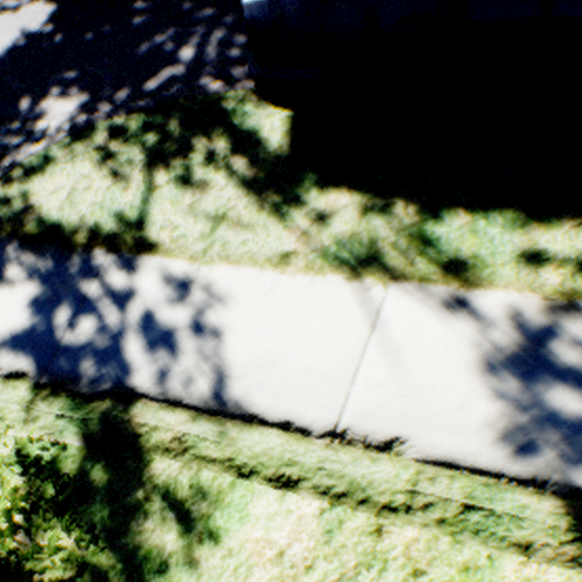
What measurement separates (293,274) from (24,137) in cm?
372

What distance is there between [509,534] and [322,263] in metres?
2.10

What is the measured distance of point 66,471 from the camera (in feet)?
13.8

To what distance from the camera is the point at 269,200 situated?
5267 mm

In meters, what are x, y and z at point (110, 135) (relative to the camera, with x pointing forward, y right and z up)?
(6.31, -1.70, 1.41)

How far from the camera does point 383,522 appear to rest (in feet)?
11.9

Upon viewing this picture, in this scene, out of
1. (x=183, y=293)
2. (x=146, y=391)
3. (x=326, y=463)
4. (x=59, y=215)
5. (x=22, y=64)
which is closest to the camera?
(x=326, y=463)

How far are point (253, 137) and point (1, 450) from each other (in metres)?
3.21

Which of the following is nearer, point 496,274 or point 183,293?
point 496,274

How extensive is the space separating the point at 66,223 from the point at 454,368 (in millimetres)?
3433

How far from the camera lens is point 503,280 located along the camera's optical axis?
14.3ft

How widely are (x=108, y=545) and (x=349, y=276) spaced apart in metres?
2.34

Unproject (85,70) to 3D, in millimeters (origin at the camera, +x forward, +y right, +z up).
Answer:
(7305, -2227, 2306)

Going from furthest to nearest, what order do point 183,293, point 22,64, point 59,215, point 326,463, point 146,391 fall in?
point 22,64, point 59,215, point 183,293, point 146,391, point 326,463

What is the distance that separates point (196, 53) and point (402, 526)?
5.10 meters

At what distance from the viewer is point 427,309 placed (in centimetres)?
435

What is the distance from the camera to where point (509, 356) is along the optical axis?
13.3 feet

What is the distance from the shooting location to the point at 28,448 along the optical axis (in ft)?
14.4

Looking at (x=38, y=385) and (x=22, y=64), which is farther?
(x=22, y=64)

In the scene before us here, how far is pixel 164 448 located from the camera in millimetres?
4147

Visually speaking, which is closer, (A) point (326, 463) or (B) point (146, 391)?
(A) point (326, 463)

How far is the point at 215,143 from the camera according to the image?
5850mm

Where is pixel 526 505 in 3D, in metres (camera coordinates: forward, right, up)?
(3.47, 1.14, -1.08)
